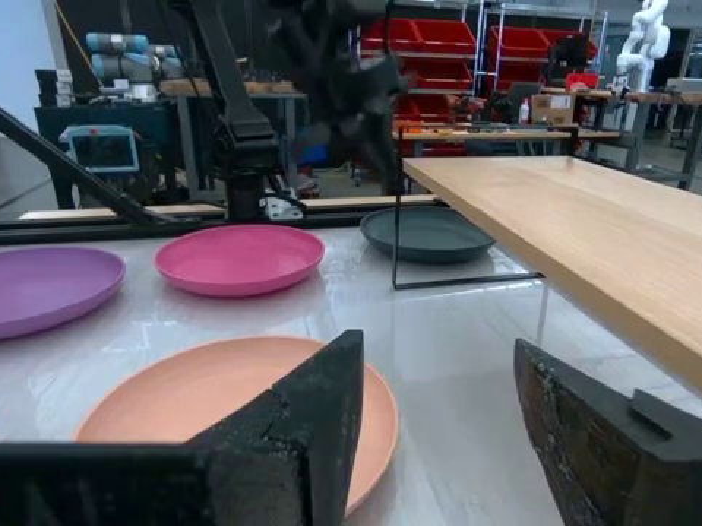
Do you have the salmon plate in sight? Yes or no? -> Yes
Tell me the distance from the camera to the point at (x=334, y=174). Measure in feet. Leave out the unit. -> 12.9
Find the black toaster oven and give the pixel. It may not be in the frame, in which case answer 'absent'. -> absent
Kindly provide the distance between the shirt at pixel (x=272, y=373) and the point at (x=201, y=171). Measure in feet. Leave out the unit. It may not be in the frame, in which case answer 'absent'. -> absent
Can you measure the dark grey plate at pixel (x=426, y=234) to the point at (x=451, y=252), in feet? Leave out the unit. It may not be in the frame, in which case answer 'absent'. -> 0.4
